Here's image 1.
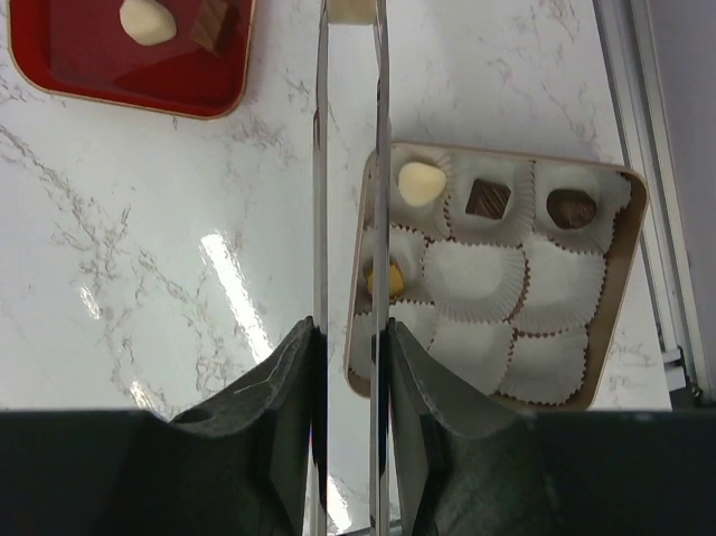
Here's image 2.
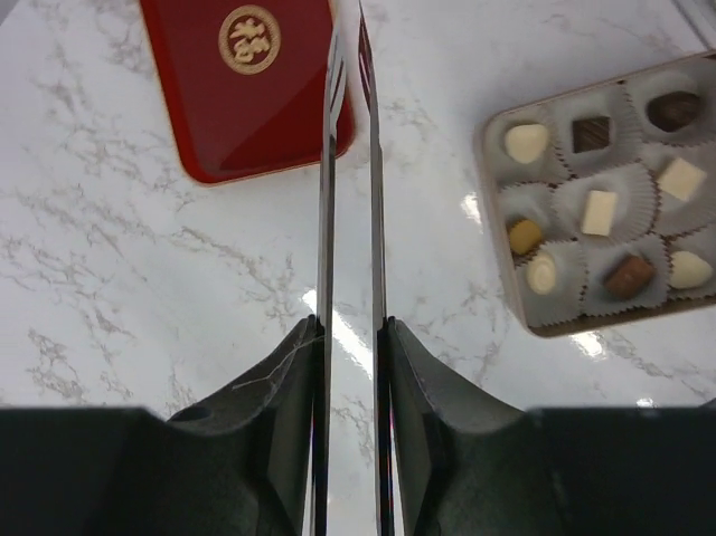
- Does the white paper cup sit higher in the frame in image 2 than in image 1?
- yes
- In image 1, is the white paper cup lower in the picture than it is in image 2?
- yes
